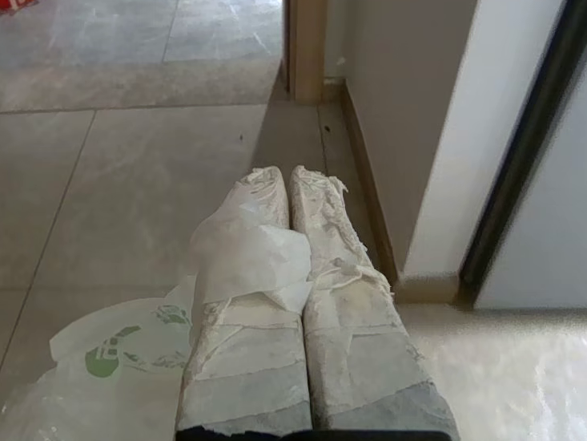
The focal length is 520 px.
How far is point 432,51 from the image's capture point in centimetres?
72.5

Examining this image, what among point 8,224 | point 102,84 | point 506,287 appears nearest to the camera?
point 506,287

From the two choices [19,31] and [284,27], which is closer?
[284,27]

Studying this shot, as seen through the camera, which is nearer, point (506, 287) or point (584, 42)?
point (584, 42)

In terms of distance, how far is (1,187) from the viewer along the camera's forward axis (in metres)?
1.149

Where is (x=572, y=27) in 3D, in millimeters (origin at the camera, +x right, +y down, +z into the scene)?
(299, -209, 590)

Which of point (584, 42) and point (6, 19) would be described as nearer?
point (584, 42)

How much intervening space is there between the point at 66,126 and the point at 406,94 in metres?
0.910

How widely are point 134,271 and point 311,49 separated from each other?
0.695 metres

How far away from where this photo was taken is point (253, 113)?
1.362 metres

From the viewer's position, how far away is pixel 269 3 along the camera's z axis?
1.830 m

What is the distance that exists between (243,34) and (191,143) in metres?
0.577

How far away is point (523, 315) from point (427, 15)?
54.5 centimetres

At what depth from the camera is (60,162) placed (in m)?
1.213

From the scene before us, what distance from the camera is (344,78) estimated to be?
4.443 feet

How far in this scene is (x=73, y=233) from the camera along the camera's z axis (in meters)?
1.056

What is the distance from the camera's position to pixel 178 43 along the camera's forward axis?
1624 millimetres

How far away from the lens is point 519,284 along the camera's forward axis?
881mm

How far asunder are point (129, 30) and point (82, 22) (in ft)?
0.655

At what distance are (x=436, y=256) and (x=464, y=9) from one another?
40.7 centimetres

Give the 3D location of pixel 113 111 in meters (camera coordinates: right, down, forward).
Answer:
(-0.494, -0.297, 1.367)

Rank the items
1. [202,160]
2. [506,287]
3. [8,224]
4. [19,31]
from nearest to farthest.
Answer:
[506,287] → [8,224] → [202,160] → [19,31]

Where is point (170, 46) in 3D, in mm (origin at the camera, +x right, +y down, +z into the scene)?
(-395, -549, 1607)
